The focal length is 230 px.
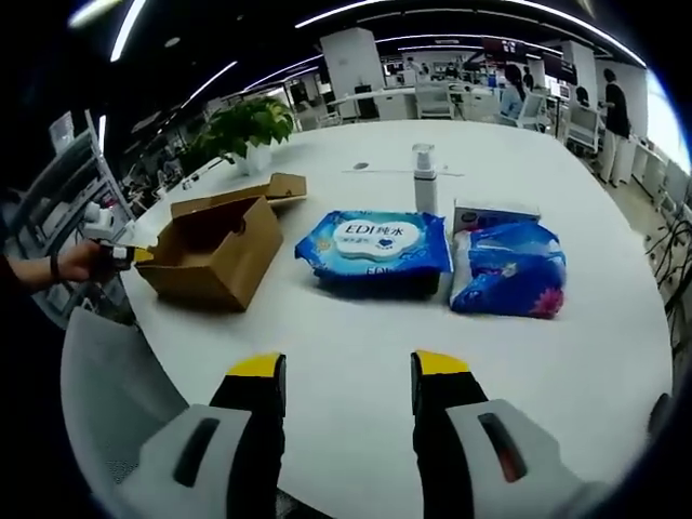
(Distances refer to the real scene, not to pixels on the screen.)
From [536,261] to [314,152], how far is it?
2.511 ft

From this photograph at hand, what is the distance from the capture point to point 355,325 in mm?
241

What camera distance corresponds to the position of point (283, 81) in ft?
14.568

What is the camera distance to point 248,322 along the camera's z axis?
0.274 meters

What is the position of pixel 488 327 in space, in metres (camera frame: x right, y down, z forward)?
(0.147, 0.075, 0.197)

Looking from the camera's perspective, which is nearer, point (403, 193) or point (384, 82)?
point (403, 193)

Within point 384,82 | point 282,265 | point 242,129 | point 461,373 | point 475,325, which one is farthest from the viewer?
point 384,82

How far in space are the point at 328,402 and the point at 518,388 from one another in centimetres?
18.4

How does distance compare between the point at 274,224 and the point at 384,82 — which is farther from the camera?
the point at 384,82

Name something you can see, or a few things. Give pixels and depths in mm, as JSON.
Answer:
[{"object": "small carton", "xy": [494, 215], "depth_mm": 230}, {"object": "blue soft pack", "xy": [508, 268], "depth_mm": 181}, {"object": "blue wipes pack", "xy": [378, 247], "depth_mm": 263}, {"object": "pump bottle", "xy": [425, 178], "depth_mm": 272}]

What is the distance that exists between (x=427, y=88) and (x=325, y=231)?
308.4 centimetres

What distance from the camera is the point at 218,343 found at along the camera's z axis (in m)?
0.257

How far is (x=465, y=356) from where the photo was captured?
0.604 feet

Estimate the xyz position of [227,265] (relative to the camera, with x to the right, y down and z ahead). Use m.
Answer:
(-0.151, 0.013, 0.262)

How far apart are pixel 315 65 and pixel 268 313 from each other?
6246 millimetres

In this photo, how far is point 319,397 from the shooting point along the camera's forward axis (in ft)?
0.618

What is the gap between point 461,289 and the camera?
21.1cm

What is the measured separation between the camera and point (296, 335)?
0.810 feet
